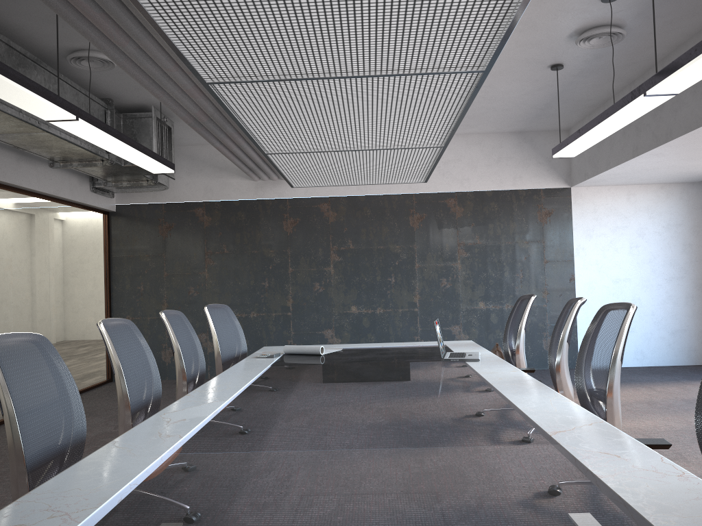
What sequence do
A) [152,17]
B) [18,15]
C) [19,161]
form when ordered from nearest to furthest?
1. [152,17]
2. [18,15]
3. [19,161]

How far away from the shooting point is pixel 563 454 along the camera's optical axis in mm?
1960

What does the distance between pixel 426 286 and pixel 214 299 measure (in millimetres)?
3021

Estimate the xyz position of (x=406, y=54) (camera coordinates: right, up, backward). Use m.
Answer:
(0.25, 0.92, -2.67)

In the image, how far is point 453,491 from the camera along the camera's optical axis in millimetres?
1655

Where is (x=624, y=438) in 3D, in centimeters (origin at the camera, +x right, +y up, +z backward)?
(95, -61, -211)

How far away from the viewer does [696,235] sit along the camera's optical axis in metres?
8.48

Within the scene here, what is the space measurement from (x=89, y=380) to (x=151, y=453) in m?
6.60

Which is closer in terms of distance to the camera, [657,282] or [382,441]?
[382,441]

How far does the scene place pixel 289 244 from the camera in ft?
28.4

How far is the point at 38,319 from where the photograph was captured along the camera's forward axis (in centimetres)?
687

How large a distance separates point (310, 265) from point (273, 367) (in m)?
4.48

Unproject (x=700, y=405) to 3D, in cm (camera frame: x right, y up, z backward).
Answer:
(136, -56, -237)

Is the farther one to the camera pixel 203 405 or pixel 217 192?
pixel 217 192

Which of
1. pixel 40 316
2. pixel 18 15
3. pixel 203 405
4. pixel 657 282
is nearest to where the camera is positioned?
pixel 203 405

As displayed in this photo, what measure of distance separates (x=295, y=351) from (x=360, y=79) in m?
2.56

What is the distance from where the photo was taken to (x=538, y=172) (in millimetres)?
8580

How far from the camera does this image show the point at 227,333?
5.26 meters

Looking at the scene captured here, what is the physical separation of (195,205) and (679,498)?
26.1 feet

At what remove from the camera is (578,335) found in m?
8.50

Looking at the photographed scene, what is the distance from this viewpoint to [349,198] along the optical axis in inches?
341

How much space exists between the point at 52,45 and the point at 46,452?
390 cm

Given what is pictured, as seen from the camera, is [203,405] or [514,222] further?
[514,222]
